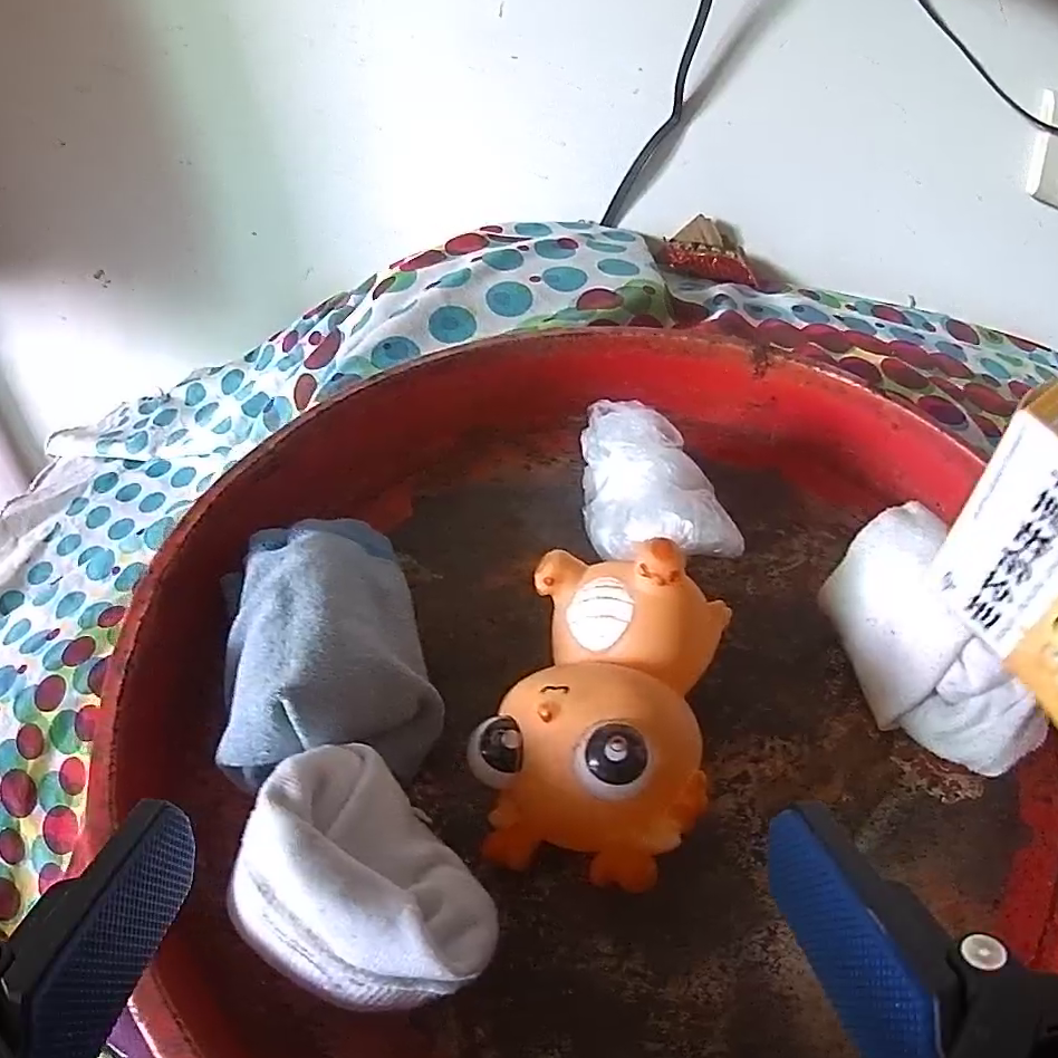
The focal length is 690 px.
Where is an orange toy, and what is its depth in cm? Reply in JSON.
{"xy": [640, 614], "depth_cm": 16.4}
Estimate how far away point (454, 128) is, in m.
0.377
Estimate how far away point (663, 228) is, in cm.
40.3
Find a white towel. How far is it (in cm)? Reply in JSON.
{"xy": [343, 886], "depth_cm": 11.8}
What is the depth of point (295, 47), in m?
0.339
